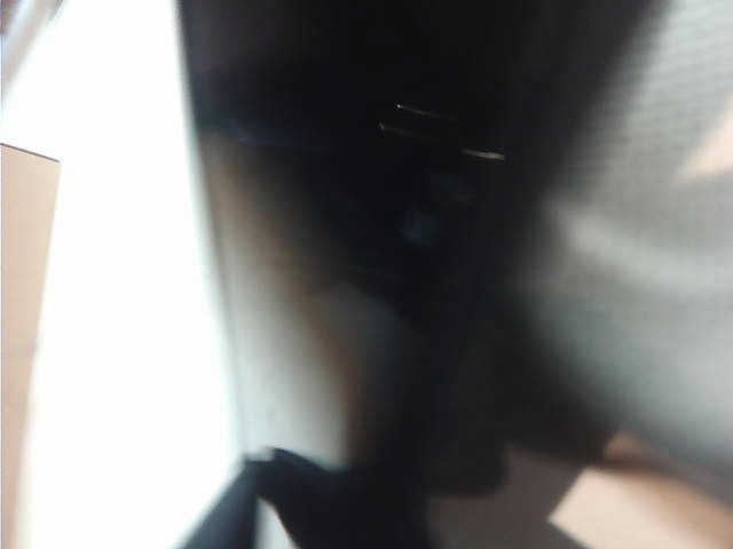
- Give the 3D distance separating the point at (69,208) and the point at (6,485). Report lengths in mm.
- Best guess: 182 millimeters.
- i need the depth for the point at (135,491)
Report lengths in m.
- Maybe 0.223 meters.
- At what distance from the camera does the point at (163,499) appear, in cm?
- Roughly 20.6 centimeters.
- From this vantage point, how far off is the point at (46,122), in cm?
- 44.0 centimeters, roughly.
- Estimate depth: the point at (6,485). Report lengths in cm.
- 32.8 centimeters from the camera.
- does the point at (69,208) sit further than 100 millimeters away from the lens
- Yep.
